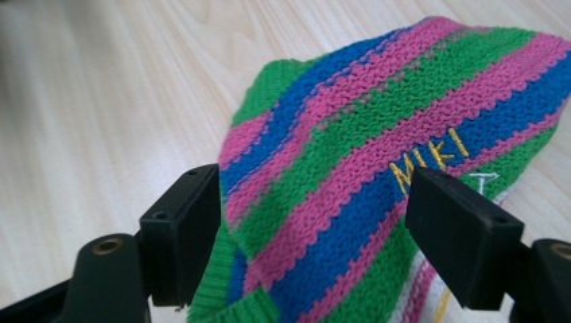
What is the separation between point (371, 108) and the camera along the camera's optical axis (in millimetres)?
124

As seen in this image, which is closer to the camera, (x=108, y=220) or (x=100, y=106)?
(x=108, y=220)

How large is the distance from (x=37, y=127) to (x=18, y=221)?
0.060 m

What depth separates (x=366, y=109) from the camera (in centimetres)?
12.4

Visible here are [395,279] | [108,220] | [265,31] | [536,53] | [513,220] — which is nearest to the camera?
[513,220]

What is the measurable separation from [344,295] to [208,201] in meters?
0.064

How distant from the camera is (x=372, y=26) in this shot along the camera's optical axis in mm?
176

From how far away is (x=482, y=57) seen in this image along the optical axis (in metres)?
0.124

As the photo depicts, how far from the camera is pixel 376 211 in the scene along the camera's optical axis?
0.316 ft

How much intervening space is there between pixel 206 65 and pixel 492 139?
0.157 meters

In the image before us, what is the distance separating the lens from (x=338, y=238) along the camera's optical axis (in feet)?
0.371

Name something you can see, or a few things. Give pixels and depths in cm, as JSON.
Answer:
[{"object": "cap", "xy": [376, 167], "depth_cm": 11.4}]

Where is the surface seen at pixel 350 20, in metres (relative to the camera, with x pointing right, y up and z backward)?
(0.040, 0.086, -0.179)

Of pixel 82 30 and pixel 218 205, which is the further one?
pixel 82 30

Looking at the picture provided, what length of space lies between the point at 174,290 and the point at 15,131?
0.198 metres

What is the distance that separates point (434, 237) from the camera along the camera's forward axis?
0.081 meters

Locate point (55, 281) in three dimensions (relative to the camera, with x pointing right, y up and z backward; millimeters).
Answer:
(-123, -65, -156)

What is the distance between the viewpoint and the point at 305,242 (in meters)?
0.115
